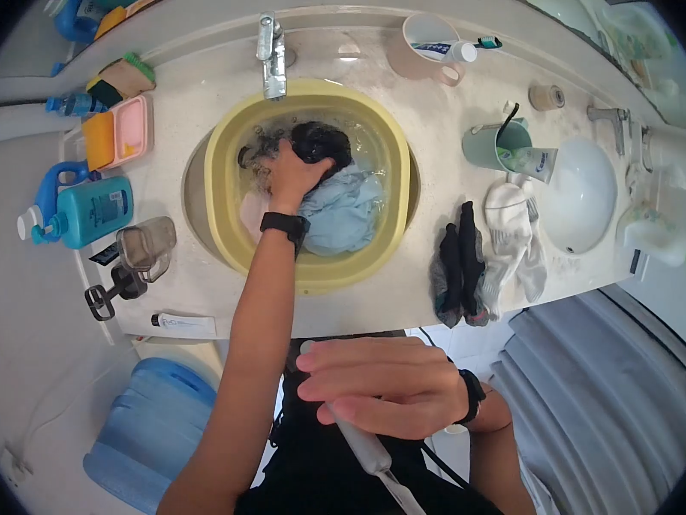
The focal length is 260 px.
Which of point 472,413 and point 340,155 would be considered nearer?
point 472,413

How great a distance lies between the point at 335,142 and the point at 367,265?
0.223 m

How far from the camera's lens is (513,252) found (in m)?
0.415

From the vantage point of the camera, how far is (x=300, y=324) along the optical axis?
1.637 feet

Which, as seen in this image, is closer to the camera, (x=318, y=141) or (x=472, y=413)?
(x=472, y=413)

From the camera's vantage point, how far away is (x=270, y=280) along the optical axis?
0.317 metres

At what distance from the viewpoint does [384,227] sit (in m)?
0.477

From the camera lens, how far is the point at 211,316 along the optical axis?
47.9cm

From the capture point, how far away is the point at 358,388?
5.17 inches

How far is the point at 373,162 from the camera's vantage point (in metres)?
0.448

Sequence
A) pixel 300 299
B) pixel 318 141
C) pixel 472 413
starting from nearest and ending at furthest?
pixel 472 413 → pixel 318 141 → pixel 300 299

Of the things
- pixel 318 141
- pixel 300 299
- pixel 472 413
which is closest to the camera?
pixel 472 413

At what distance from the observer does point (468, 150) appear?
38.6 cm

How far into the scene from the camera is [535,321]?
49.13 inches

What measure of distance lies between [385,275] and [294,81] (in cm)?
37.0

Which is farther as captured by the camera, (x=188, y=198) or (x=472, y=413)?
(x=188, y=198)

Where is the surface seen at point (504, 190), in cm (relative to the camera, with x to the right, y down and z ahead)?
(29.7, -12.5, 40.8)

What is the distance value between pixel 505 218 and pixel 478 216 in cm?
5.7

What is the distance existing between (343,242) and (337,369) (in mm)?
338

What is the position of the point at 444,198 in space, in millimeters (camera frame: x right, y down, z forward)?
(179, -105, 434)

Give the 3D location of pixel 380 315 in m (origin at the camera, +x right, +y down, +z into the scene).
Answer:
(0.075, 0.115, 0.510)

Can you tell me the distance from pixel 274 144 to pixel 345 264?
0.253 meters

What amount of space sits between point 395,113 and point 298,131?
16.8 cm
